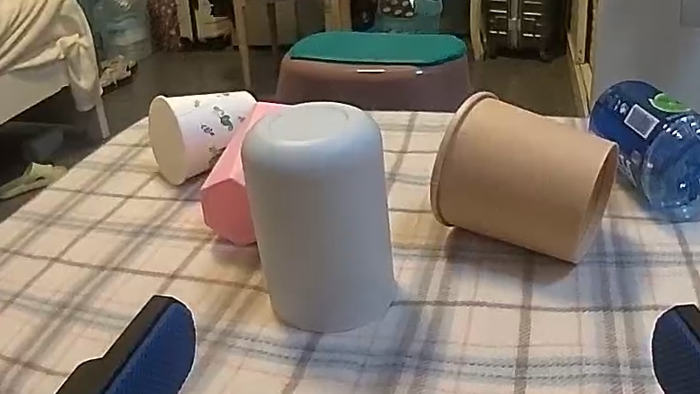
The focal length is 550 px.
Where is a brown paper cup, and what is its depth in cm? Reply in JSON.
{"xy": [513, 175], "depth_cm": 29.3}
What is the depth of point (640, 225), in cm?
34.6
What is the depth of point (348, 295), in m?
0.263
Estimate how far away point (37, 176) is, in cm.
142.7
